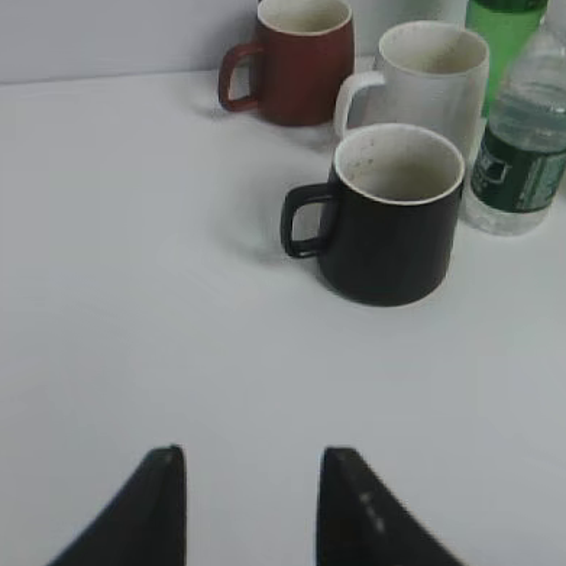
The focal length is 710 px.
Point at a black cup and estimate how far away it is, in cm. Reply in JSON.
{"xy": [394, 214], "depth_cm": 42.3}
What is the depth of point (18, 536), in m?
0.373
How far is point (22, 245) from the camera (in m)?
0.522
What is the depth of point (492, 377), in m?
0.436
